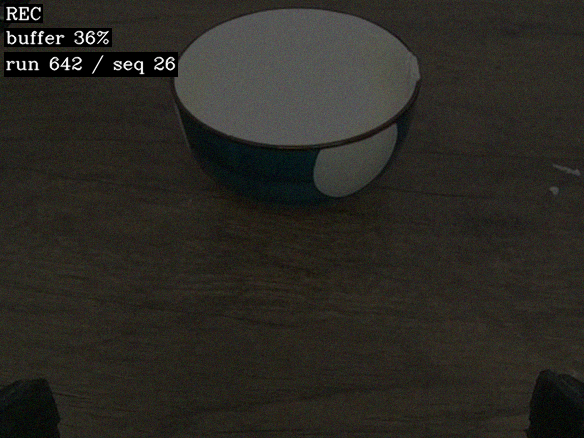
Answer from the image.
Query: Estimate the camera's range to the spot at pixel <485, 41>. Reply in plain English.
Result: About 36.6 cm.
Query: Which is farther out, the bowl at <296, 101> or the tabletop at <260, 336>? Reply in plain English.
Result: The bowl, it's more distant.
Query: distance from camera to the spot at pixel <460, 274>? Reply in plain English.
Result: I'd estimate 23.6 cm.
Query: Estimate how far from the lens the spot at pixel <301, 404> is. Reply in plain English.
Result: 19.8 cm from the camera.
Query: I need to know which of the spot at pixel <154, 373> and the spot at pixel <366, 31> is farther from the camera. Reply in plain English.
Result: The spot at pixel <366, 31> is farther.
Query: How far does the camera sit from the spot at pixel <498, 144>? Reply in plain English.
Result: That's 29.4 cm.
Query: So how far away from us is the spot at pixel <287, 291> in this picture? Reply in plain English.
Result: The spot at pixel <287, 291> sits about 23.1 cm away.
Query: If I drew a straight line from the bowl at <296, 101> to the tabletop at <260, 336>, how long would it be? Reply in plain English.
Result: I'd say 13.4 cm.
